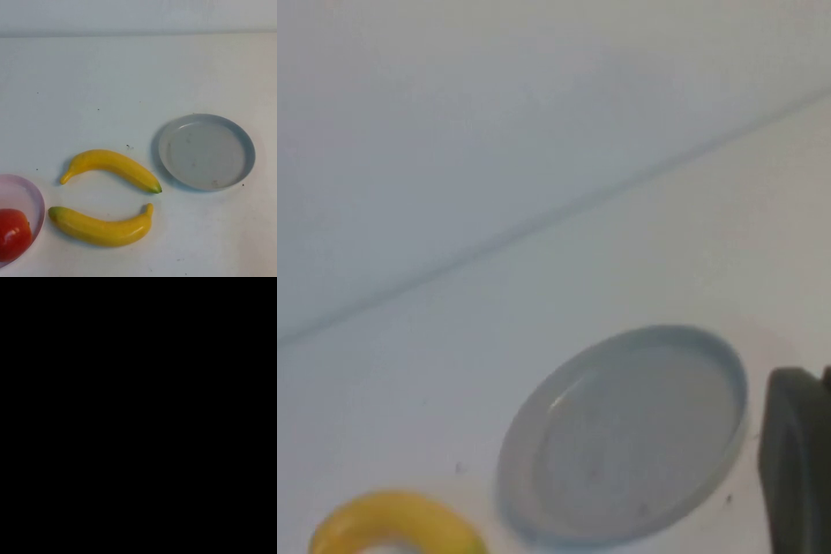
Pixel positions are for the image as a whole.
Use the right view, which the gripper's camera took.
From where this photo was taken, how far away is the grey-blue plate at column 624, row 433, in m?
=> 0.469 m or so.
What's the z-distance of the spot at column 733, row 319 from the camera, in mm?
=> About 510 mm from the camera.
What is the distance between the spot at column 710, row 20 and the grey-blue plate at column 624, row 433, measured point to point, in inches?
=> Somewhere around 17.7 in.
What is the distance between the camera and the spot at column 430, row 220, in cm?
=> Roughly 85.5 cm from the viewpoint.
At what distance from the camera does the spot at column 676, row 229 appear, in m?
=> Roughly 0.671 m.
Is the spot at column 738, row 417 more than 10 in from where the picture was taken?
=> Yes
